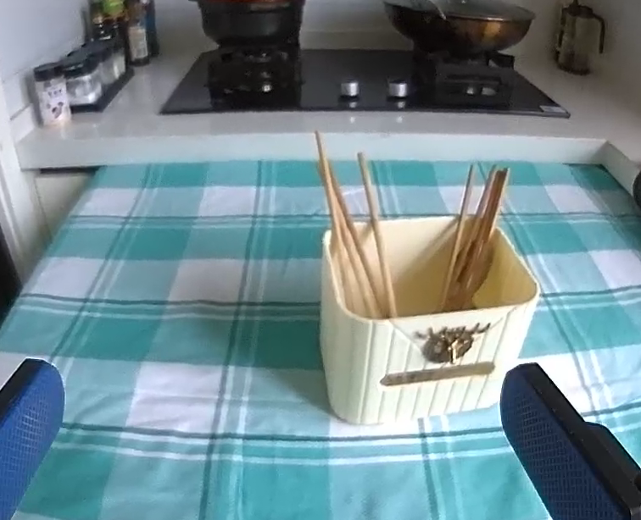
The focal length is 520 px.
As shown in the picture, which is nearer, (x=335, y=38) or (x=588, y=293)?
(x=588, y=293)

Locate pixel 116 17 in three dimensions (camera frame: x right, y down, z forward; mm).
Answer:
(-469, -560, 1055)

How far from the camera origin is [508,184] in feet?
2.58

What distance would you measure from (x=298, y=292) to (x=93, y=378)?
9.44 inches

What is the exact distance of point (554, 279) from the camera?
600mm

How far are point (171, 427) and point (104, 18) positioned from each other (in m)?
0.99

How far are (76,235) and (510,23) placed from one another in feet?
2.79

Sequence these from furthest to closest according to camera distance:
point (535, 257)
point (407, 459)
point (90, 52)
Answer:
point (90, 52)
point (535, 257)
point (407, 459)

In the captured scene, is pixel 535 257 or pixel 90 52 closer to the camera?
pixel 535 257

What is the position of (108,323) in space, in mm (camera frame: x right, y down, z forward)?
(-226, 71, 530)

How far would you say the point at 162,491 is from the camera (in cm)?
37.6

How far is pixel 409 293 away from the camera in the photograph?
503mm

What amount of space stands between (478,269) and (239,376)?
242 mm

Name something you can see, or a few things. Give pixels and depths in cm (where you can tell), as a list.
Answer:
- cream holder [426, 326]: 37.2 cm
- stove [360, 85]: 98.7 cm
- red-lidded pot [252, 8]: 89.4 cm
- chopsticks [378, 238]: 46.2 cm
- checked cloth [250, 512]: 36.7 cm
- glass-lidded wok [458, 17]

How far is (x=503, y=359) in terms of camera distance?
0.41m

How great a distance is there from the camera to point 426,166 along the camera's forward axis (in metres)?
0.81

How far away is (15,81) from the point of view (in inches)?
29.95

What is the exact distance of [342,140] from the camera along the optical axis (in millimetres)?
806
